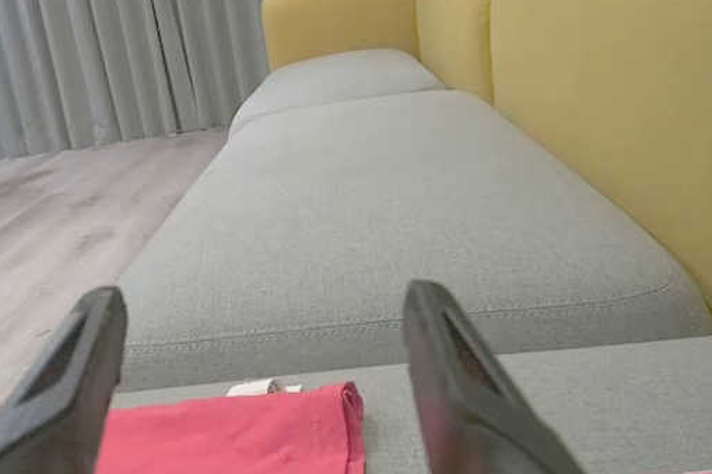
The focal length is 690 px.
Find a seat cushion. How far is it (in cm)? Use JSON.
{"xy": [357, 197], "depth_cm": 78.0}
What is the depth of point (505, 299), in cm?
55.7
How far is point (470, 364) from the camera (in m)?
0.09
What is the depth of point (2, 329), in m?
1.56
